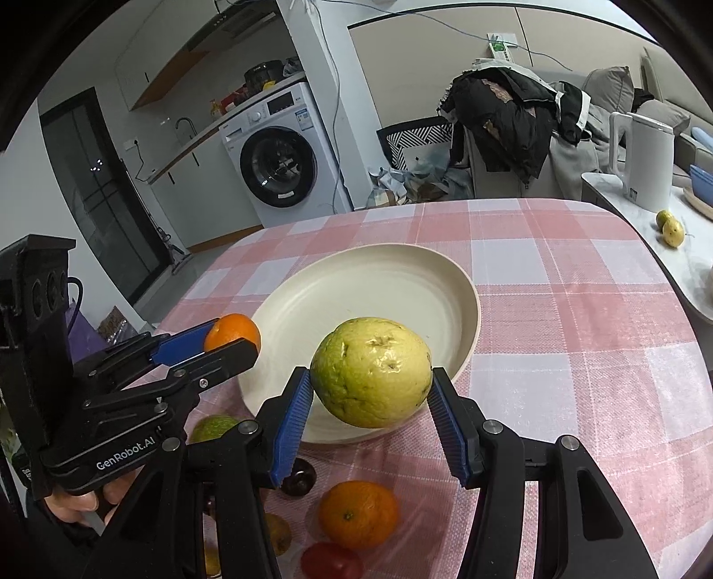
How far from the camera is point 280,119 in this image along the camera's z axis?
1.066 m

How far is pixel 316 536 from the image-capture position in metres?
0.115

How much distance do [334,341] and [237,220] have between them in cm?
199.4

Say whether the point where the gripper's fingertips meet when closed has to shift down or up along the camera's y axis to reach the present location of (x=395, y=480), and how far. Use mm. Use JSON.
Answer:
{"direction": "down", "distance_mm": 60}

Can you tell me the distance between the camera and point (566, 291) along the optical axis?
0.605 feet

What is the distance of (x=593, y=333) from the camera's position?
149mm

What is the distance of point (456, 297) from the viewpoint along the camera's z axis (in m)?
0.203

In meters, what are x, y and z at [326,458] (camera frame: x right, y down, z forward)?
(-0.026, 0.094, 0.153)

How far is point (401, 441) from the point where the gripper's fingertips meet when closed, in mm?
50

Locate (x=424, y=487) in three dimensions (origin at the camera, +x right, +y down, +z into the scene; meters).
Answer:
(0.031, 0.097, 0.124)

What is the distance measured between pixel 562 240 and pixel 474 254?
0.341 feet

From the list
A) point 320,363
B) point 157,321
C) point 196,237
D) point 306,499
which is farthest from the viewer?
point 196,237

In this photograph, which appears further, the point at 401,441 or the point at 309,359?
the point at 309,359

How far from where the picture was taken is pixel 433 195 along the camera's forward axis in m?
1.314

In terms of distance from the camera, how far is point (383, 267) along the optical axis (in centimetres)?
26.4

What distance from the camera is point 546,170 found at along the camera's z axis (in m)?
0.741

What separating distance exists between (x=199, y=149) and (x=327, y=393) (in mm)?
2013

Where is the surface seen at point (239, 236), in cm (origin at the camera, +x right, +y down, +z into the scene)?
(-96.6, -55.1, 185.6)

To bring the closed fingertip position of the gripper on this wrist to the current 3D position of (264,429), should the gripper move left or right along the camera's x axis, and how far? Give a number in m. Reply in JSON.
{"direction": "left", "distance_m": 0.034}

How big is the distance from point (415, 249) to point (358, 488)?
198 mm

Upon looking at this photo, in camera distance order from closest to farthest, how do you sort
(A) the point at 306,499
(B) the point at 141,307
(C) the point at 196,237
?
1. (A) the point at 306,499
2. (B) the point at 141,307
3. (C) the point at 196,237

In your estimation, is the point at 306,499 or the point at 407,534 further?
the point at 306,499

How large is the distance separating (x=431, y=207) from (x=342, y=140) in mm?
1059

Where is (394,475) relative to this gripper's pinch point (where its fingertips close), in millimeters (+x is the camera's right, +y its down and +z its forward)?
(14, 58, 5)

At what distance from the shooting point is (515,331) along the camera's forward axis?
6.97 inches

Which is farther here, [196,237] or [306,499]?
[196,237]

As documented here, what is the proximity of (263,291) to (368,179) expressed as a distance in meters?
1.146
